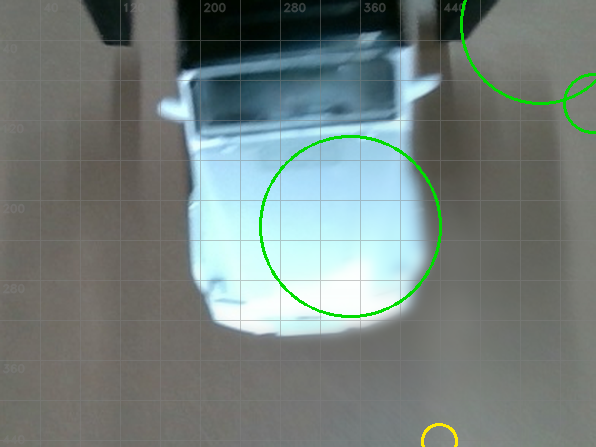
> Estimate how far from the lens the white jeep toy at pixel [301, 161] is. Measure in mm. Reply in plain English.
From the lens, the white jeep toy at pixel [301, 161] is about 123 mm away.
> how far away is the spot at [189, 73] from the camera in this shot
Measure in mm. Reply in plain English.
The estimated depth of the spot at [189, 73] from the camera is 118 mm.
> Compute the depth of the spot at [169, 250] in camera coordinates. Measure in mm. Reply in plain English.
The spot at [169, 250] appears at a camera distance of 152 mm.
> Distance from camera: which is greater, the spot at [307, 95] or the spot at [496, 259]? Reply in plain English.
Of the spot at [307, 95] and the spot at [496, 259], the more distant from the viewpoint is the spot at [496, 259].
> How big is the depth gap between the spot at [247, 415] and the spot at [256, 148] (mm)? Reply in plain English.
In this image, the spot at [247, 415] is behind the spot at [256, 148] by roughly 23 mm.
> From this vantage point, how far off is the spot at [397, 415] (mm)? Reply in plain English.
The estimated depth of the spot at [397, 415] from the camera is 144 mm.
